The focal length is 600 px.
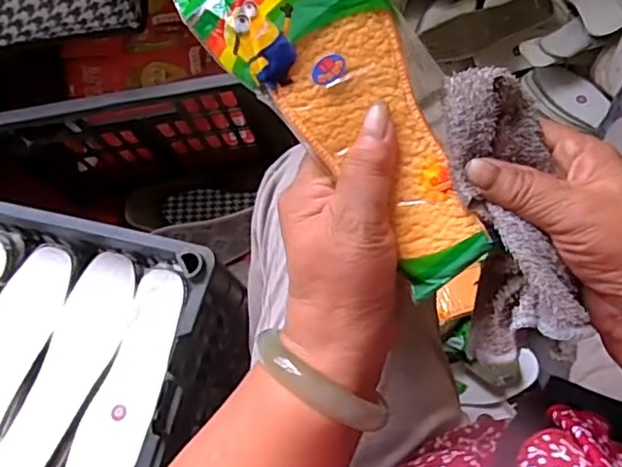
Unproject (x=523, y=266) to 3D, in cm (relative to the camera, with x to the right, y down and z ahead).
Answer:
(9.6, 1.5, 26.5)

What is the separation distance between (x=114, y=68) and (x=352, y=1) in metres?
0.730

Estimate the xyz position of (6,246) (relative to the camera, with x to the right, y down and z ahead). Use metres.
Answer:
(-0.324, 0.011, 0.683)

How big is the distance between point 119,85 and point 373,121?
29.51 inches

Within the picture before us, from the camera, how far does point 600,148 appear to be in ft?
0.904

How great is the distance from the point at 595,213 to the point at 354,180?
10.8cm

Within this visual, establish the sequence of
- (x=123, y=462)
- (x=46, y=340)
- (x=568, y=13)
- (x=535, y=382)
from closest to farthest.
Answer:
1. (x=123, y=462)
2. (x=46, y=340)
3. (x=535, y=382)
4. (x=568, y=13)

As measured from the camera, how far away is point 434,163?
28.6cm

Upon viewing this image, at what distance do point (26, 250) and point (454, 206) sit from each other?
1.861ft

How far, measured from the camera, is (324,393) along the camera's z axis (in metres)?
0.280

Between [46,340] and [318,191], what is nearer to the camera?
[318,191]

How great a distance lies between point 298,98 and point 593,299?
6.72 inches

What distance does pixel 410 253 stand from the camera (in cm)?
28.8

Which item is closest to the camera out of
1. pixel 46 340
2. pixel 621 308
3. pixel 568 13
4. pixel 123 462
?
pixel 621 308

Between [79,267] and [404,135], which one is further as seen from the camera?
[79,267]

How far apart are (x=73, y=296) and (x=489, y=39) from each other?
0.659m

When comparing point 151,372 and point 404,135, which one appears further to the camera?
point 151,372

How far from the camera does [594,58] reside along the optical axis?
88.6 centimetres

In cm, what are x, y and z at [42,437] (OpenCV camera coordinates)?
(-25.2, 19.1, 61.6)

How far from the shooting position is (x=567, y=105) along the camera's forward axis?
871mm

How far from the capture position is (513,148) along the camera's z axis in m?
0.275

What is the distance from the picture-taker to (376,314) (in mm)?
280

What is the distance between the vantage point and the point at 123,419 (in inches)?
23.45
